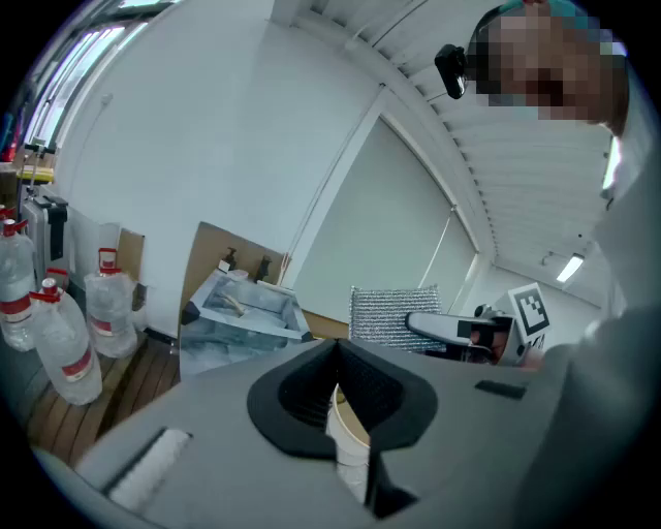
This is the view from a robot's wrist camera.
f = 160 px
- Looking at this photo, what's the depth of point column 333, row 214? Give it in m. Tell me briefly.
- Roughly 1.19 m from the viewpoint.
- Next, the distance between point column 258, row 330 and point column 410, row 267. Give it in m. Tell me briefly.
- They're about 1.80 m apart.
- Find the depth of point column 250, row 221. Give it in m. Tell me briefly.
- The depth is 0.89 m.
- distance from camera to point column 410, row 267? Give it in m. Tell me briefly.
- Depth: 1.81 m.
